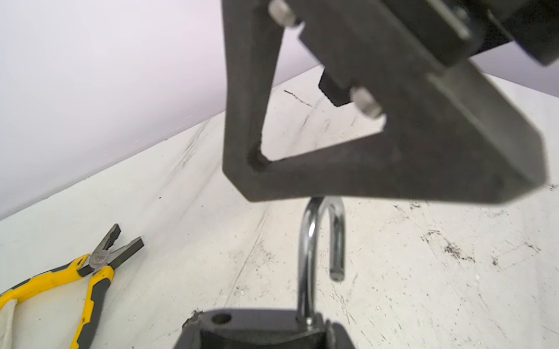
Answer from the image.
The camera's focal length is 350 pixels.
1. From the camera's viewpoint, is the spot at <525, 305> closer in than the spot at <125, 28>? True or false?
true
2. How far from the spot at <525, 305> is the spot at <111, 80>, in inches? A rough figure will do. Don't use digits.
twenty inches
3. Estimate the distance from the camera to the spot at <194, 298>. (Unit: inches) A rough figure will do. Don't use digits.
fourteen inches
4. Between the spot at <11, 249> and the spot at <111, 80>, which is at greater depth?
the spot at <111, 80>
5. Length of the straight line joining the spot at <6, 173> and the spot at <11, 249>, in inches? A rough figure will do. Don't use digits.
four inches
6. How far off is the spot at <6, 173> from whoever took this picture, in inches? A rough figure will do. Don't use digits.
seventeen inches
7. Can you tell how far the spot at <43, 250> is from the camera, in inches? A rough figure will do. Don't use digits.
sixteen inches
